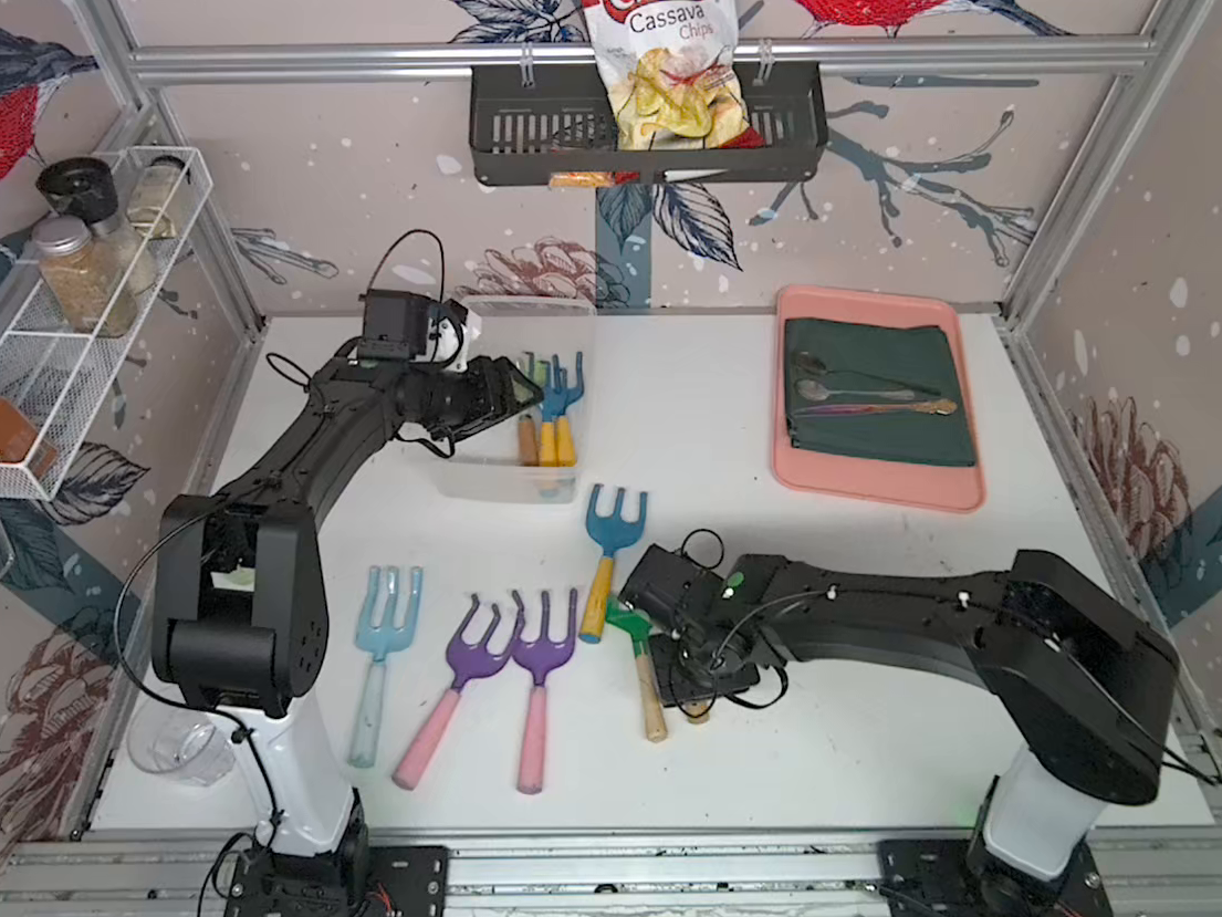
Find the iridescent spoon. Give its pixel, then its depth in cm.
(946, 405), 110.7 cm
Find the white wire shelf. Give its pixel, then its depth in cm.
(8, 410), 63.7 cm
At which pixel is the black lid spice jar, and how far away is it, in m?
(83, 189), 0.740 m
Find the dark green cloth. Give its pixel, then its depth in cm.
(853, 391), 113.1 cm
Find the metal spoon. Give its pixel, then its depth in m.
(810, 388), 1.110 m
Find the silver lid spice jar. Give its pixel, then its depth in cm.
(97, 293), 74.2 cm
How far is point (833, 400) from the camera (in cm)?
112.2
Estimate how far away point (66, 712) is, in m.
0.856
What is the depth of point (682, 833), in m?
0.801
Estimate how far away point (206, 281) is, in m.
1.177
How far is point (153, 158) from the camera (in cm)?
92.0
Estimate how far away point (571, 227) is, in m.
1.178
